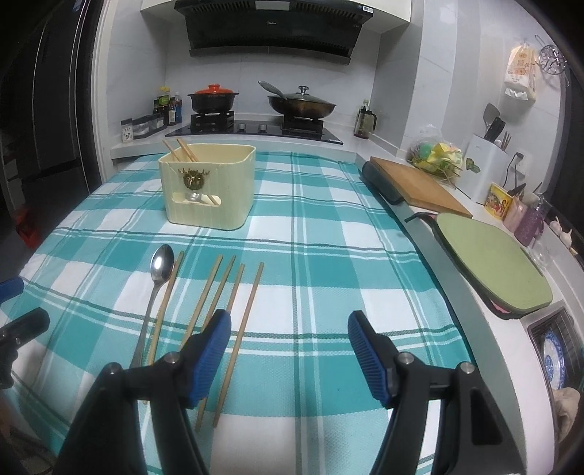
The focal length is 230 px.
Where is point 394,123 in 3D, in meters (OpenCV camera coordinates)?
(0.489, -0.597, 0.829)

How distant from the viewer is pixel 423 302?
0.974 ft

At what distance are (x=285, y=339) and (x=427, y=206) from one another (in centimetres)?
40.3

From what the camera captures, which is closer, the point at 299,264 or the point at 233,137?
the point at 299,264

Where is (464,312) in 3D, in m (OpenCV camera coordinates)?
(0.259, 0.087, 0.247)

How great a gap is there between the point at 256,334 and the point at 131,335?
0.155 meters

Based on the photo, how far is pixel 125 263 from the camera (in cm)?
29.0

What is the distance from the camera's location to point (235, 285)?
0.289 meters

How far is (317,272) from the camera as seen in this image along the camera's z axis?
328 mm

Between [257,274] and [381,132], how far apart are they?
1058 mm

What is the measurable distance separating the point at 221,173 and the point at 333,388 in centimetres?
32.2

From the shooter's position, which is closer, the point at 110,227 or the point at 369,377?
the point at 369,377

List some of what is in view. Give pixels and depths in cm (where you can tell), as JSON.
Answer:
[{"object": "wooden board", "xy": [420, 186], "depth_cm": 48.8}, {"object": "spoon", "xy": [157, 285], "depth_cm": 26.9}, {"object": "green mat", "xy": [493, 263]}, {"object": "chopsticks", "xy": [234, 292], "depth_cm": 28.1}]

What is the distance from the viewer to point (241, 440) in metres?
0.147

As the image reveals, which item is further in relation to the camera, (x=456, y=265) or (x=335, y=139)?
(x=335, y=139)

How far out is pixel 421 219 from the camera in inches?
14.96

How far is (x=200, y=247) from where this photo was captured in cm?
34.3

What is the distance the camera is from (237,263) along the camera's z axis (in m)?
0.325
